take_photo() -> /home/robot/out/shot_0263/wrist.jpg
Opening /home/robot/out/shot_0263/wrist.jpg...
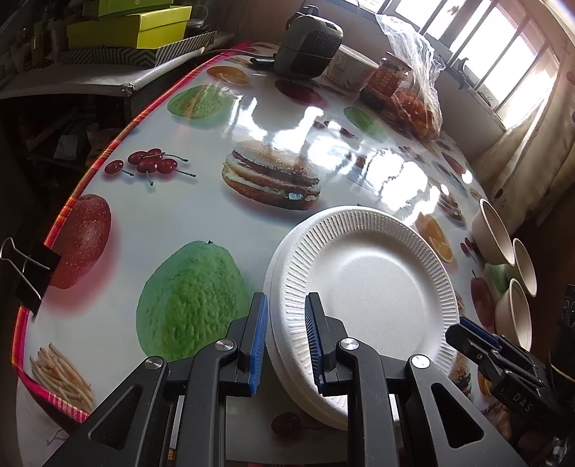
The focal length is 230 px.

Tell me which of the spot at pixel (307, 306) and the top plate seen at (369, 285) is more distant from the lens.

Between the top plate seen at (369, 285) and the spot at pixel (307, 306), the one that lies farther from the camera is the top plate seen at (369, 285).

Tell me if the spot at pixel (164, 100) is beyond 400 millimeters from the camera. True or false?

false

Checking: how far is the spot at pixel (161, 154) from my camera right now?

From where the picture was taken, the spot at pixel (161, 154) is about 182 millimeters away.

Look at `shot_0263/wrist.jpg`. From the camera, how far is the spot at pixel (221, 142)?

The camera is separated from the spot at pixel (221, 142) by 213 millimeters.

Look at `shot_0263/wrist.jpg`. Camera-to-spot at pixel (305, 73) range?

The spot at pixel (305, 73) sits 361 millimeters from the camera.

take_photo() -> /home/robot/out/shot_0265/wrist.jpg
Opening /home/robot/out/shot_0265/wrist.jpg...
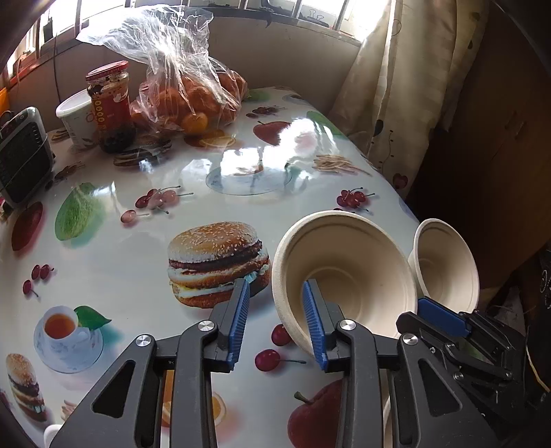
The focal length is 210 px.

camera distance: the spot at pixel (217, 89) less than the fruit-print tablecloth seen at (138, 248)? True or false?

false

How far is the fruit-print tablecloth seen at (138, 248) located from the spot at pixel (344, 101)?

The 3D distance between the fruit-print tablecloth seen at (138, 248) and the spot at pixel (344, 101) comes to 660 millimeters.

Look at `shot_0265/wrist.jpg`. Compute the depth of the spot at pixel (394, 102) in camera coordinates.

The spot at pixel (394, 102) sits 353 millimeters from the camera.

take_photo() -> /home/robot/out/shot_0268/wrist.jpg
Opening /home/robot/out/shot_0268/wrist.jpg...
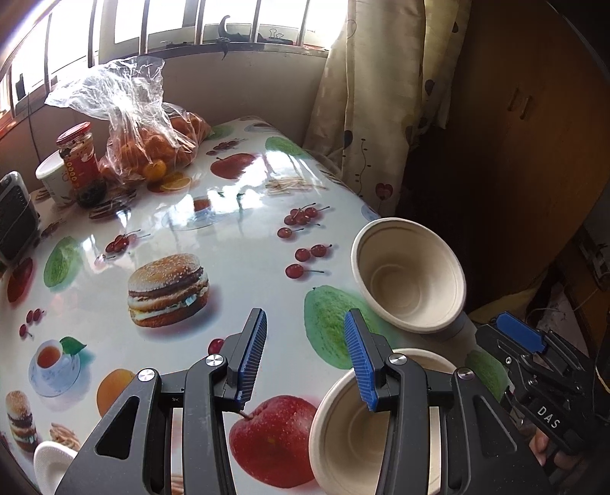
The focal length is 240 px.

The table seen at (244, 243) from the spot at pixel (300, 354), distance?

The 3D distance between the table seen at (244, 243) and the spot at pixel (300, 354) comes to 140 millimeters.

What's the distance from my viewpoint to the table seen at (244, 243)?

Seen from the camera, the table seen at (244, 243) lies at a depth of 266 millimeters.

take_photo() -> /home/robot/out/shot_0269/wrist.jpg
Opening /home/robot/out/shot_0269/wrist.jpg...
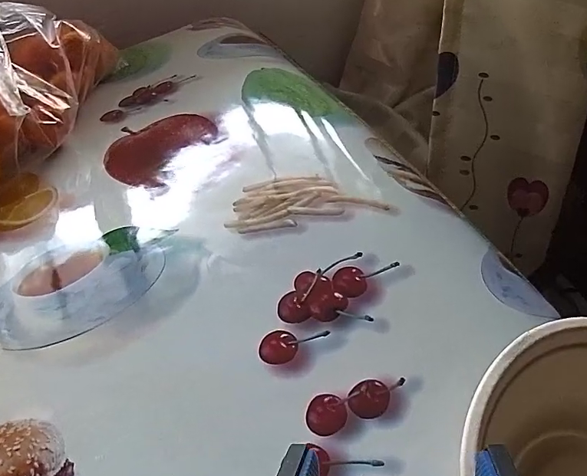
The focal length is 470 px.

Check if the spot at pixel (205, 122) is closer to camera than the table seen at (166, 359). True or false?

false

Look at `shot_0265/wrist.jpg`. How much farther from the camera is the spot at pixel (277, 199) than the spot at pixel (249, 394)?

Along the optical axis, the spot at pixel (277, 199) is offset behind the spot at pixel (249, 394) by 116 millimeters.

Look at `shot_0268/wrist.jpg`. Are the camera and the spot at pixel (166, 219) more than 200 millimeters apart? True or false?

true

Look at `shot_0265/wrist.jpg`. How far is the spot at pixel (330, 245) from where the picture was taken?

The camera sees the spot at pixel (330, 245) at a depth of 186 millimeters.

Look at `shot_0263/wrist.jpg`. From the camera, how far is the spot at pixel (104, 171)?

Measured from the camera, the spot at pixel (104, 171) is 153 millimeters away.

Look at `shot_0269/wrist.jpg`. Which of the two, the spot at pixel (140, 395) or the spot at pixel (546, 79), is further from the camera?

Between the spot at pixel (140, 395) and the spot at pixel (546, 79), the one lying at greater depth is the spot at pixel (546, 79).

